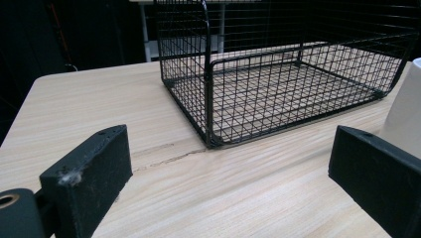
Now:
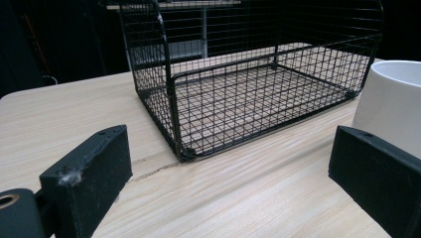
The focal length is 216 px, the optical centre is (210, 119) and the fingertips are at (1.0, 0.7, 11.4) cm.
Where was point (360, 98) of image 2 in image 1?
[395, 98]
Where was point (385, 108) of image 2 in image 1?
out of view
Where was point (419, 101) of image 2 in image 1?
out of view
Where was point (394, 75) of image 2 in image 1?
out of view
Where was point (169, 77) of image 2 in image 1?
[208, 63]
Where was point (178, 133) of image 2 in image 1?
[210, 119]
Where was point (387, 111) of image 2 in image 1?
out of view
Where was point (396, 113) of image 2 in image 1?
out of view
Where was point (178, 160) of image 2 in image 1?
[205, 146]
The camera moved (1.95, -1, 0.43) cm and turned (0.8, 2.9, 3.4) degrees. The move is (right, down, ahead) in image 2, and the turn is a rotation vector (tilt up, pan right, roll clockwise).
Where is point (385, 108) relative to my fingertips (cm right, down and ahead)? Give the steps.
Match in image 1: out of view, so can't triangulate
Depth ≈ 16.4 cm
Right of the camera = (x - centre x) · depth / focal length = (385 - 210) · 16.4 / 216 = 13.3 cm
Down from the camera = (y - centre y) · depth / focal length = (108 - 119) · 16.4 / 216 = -0.8 cm
Offset = (right, down, depth) - fingertips = (13.3, -0.8, 16.4) - (1.0, 0.7, 11.4) = (12.3, -1.5, 5.0) cm
Between the fingers? no
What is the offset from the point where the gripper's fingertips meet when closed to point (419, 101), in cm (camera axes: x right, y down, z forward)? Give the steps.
Match in image 1: out of view, so can't triangulate
Depth ≈ 14.7 cm
Right of the camera = (x - centre x) · depth / focal length = (419 - 210) · 14.7 / 216 = 14.2 cm
Down from the camera = (y - centre y) · depth / focal length = (101 - 119) · 14.7 / 216 = -1.2 cm
Offset = (right, down, depth) - fingertips = (14.2, -1.2, 14.7) - (1.0, 0.7, 11.4) = (13.2, -1.9, 3.3) cm
Between the fingers? no
